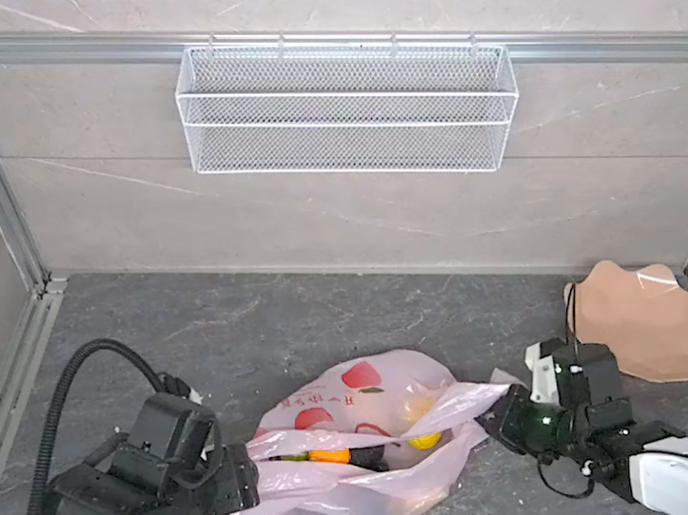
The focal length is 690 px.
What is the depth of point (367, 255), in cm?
123.4
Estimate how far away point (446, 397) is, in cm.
84.7
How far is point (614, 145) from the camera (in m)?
1.073
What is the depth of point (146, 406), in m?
0.583
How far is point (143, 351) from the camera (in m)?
1.121
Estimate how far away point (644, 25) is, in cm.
92.5
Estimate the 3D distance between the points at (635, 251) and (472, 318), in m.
0.331
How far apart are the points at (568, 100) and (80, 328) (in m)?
0.847
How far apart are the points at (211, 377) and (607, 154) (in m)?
0.711
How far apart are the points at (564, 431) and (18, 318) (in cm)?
95.8
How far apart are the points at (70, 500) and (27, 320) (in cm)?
80.3
